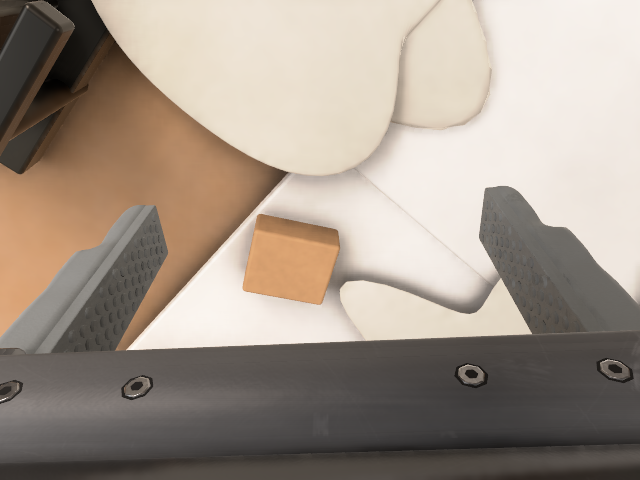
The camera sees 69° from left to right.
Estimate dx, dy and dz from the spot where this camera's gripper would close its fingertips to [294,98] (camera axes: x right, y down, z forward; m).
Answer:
(-0.011, -0.055, 0.041)

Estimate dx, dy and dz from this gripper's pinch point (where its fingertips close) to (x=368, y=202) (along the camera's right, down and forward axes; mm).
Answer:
(26, -13, 84)

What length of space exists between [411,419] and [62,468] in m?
0.05

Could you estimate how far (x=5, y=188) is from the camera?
254 millimetres

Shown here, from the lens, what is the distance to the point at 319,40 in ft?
0.63

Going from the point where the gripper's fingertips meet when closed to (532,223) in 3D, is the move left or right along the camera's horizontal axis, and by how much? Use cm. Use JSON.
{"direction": "right", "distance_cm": 6.0}

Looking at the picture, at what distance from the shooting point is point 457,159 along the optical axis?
235mm

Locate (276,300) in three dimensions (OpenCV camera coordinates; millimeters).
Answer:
(-26, 36, 280)

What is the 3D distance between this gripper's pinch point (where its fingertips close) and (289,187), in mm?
82

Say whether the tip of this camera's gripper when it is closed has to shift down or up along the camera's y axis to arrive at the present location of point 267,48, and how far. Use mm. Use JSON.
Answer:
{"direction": "up", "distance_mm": 73}

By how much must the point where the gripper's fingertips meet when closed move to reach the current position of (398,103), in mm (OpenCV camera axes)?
(36, -56, 51)

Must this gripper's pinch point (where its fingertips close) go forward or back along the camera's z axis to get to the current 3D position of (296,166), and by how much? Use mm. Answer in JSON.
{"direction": "forward", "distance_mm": 59}

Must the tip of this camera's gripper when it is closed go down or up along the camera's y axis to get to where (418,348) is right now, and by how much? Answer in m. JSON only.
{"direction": "down", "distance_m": 0.024}

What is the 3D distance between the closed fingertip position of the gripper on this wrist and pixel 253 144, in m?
0.07

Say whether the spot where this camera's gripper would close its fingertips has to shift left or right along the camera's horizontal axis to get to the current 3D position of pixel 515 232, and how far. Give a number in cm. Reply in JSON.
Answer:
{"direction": "right", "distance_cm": 5.5}

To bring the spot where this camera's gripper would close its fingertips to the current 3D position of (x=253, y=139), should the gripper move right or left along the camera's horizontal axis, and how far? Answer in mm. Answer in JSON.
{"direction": "left", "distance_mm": 30}

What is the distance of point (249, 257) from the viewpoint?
24.3 centimetres

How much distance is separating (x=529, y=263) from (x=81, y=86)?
0.21m

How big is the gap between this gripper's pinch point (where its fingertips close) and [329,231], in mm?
88

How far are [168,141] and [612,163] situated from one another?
22.8 centimetres
